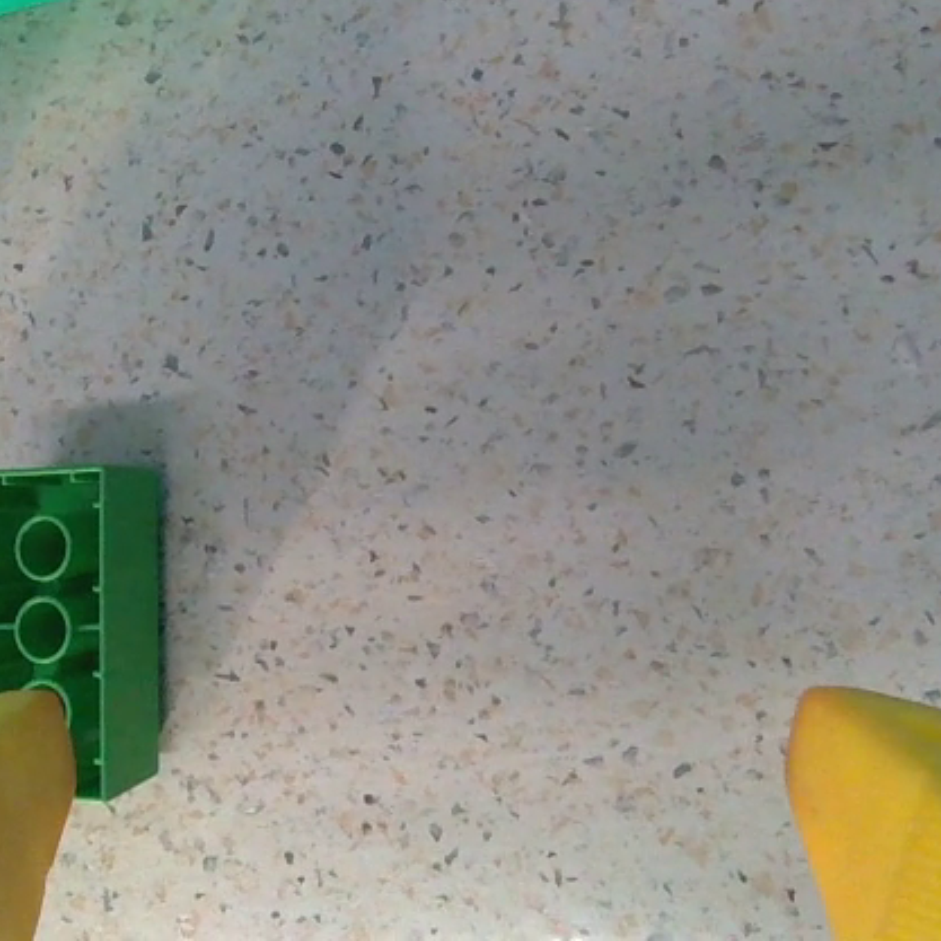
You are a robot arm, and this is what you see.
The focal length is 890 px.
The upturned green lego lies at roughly 17.2 cm from the camera.
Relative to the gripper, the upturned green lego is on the left.
